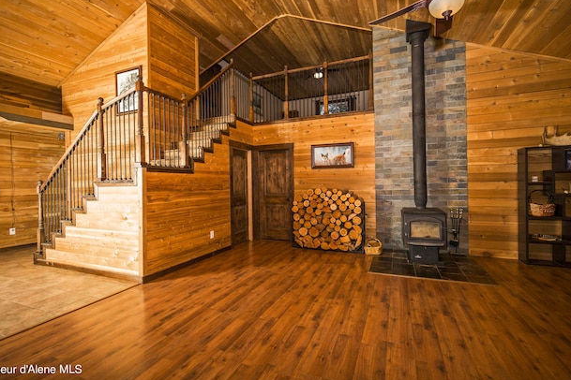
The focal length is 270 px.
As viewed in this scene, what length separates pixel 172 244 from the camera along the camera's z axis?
3.86 meters

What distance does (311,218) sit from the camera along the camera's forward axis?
5.22 metres

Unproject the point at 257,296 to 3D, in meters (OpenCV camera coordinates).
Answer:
(-0.31, 1.17, 3.04)

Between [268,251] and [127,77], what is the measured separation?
13.4ft

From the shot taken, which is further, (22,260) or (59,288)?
(22,260)

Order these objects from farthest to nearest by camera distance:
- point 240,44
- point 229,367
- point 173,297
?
point 240,44
point 173,297
point 229,367

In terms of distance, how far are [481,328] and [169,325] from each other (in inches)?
105

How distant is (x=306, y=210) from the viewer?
5.31 metres

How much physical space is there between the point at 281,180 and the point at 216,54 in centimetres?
330

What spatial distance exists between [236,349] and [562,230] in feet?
16.0

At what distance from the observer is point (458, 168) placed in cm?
458

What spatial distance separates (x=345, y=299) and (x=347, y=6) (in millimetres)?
4559

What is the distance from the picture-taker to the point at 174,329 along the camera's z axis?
7.69ft

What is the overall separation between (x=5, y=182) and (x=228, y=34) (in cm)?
551

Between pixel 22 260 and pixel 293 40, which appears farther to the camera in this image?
pixel 293 40

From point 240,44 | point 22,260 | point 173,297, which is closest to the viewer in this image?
point 173,297

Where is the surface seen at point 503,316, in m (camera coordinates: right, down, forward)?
(1.98, 1.15, 2.50)

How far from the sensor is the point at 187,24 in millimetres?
5320

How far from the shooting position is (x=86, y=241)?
12.8ft

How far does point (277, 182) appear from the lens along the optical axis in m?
6.05

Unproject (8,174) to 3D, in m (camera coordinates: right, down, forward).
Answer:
(-5.72, -0.32, 5.67)

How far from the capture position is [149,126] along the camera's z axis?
4.65 metres

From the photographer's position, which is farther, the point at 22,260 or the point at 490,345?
the point at 22,260
